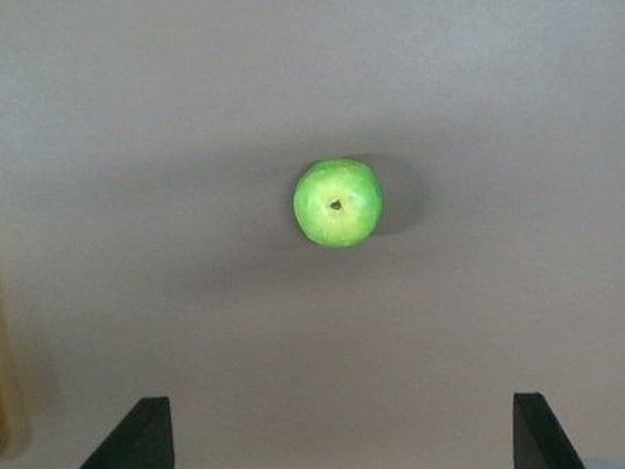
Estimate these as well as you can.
### What horizontal-and-vertical displacement aligns the gripper with the apple? Reply in plain English.
2.1 cm left and 1.8 cm up should do it.

### Measured only along the gripper's pointing direction, how far away from the fingertips is the apple? Reply in plain English.
32.3 cm.

